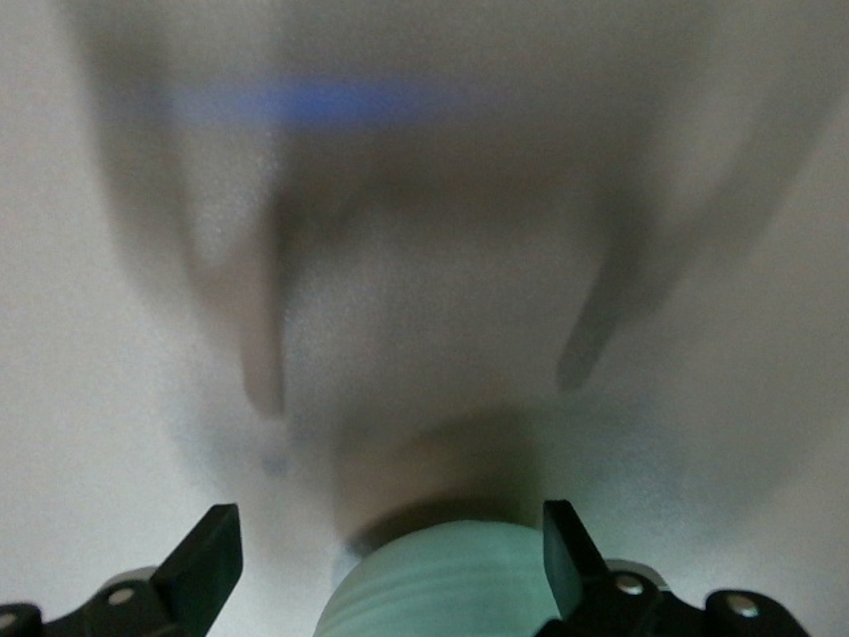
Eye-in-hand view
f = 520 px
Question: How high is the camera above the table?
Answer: about 112mm

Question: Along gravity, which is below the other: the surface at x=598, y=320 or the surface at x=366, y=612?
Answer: the surface at x=598, y=320

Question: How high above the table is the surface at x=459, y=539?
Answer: about 19mm

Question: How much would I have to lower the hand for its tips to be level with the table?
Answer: about 22mm

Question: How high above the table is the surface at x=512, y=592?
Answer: about 42mm

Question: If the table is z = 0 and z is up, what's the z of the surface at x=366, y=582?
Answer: about 28mm

